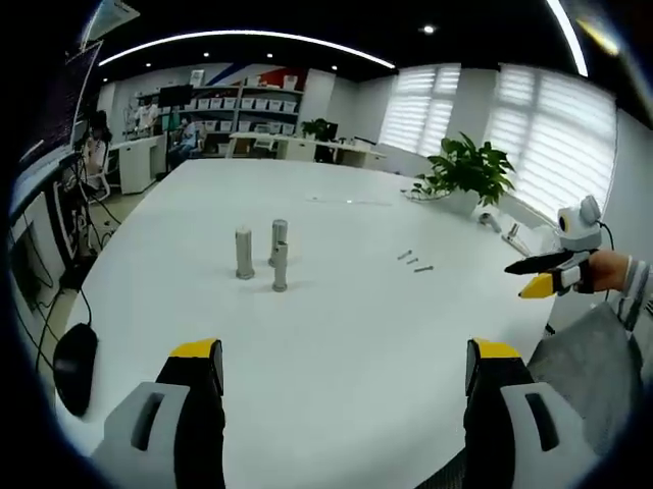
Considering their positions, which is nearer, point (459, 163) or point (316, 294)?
point (316, 294)

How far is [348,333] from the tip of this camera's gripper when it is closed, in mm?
113

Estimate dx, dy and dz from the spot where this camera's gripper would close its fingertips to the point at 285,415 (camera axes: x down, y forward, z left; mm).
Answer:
(75, 16, 49)

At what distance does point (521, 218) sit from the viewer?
171.8 centimetres

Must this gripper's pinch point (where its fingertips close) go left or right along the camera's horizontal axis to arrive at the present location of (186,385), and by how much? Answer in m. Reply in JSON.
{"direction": "left", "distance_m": 0.063}

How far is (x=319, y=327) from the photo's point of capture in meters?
0.223

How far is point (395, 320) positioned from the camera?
9.98 inches

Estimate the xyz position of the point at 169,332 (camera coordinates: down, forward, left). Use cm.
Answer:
(8.6, 15.7, 17.6)

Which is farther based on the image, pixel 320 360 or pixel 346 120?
pixel 346 120

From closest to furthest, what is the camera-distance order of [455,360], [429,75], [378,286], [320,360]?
[320,360] < [455,360] < [378,286] < [429,75]

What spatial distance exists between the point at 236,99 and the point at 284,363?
17.521 ft

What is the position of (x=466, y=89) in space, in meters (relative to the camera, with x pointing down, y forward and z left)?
(-2.286, 2.052, -1.789)

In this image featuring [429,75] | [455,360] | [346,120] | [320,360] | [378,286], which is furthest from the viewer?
[346,120]

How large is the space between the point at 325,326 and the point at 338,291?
0.203 feet

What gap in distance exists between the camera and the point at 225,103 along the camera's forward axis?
349.2cm

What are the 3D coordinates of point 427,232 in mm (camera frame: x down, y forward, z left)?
(-43, 540, -226)

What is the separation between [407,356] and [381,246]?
0.243m

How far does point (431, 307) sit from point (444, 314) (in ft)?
0.076

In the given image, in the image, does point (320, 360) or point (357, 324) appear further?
point (357, 324)

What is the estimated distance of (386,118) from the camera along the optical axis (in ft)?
12.401

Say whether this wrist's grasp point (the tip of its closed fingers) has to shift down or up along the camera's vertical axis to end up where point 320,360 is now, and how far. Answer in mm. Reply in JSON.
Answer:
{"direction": "down", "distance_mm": 48}

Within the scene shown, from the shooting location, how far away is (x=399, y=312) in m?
0.268

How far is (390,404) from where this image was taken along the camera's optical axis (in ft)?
0.510

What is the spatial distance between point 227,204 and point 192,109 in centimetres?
509.5

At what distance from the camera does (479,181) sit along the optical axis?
2.390 feet

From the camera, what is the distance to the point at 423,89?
2.787 metres

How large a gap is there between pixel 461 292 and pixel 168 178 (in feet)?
2.856
